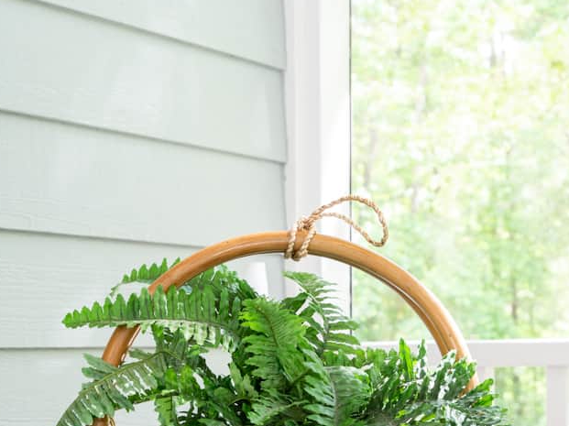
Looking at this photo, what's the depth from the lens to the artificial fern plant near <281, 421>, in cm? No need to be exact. 146 cm or so.
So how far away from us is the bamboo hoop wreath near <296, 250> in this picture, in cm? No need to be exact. Roughly 164 cm from the viewpoint.
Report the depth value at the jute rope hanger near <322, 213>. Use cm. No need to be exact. Estimated at 168 cm.
